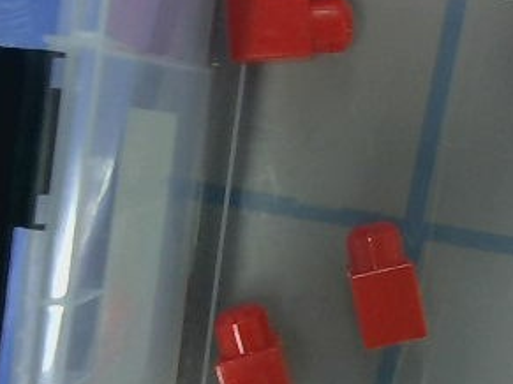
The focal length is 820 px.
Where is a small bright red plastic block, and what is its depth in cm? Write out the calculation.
Pixel: (381, 273)
Opposite edges: (370, 223), (396, 342)
Size in the image = √((396 − 370)² + (342 − 223)²) = 122 px
Real size ≈ 5.8 cm
Distance from the camera = focal length × real size / size in the image = 820 × 5.8 / 122 = 39.0 cm
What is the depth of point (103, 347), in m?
0.271
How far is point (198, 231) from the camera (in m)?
0.407
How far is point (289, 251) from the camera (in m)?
0.414
